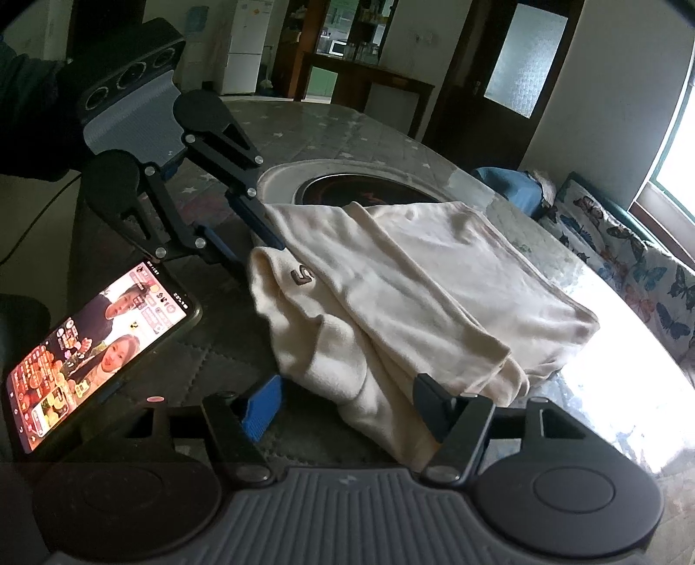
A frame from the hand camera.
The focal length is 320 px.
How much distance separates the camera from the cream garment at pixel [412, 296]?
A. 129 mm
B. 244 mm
B. 244 mm
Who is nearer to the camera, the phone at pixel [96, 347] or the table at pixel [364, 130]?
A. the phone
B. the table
A. the phone
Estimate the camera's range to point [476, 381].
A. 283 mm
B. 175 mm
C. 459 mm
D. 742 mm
B. 175 mm
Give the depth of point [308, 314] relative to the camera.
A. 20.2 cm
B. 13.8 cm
A. 20.2 cm
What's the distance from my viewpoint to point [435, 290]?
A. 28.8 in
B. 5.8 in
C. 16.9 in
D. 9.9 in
D. 9.9 in
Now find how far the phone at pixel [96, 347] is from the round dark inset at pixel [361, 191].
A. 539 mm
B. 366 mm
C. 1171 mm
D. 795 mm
B. 366 mm
